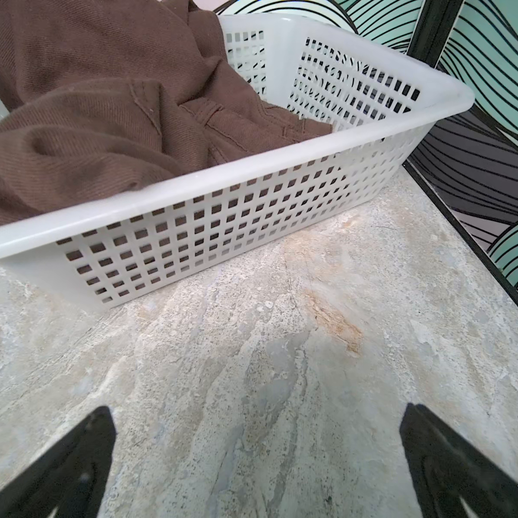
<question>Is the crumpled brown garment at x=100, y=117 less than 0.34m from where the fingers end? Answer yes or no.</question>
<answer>Yes</answer>
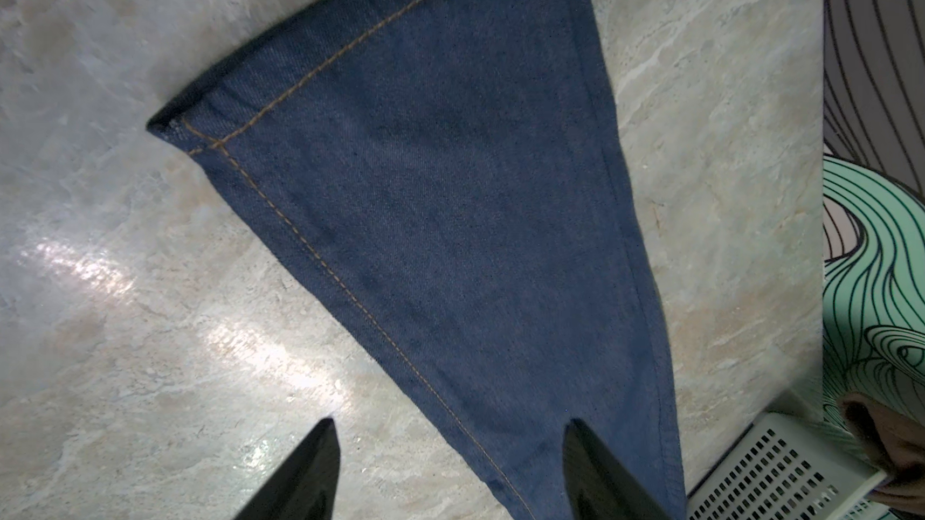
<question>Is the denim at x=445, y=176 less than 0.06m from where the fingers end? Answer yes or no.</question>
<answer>No</answer>
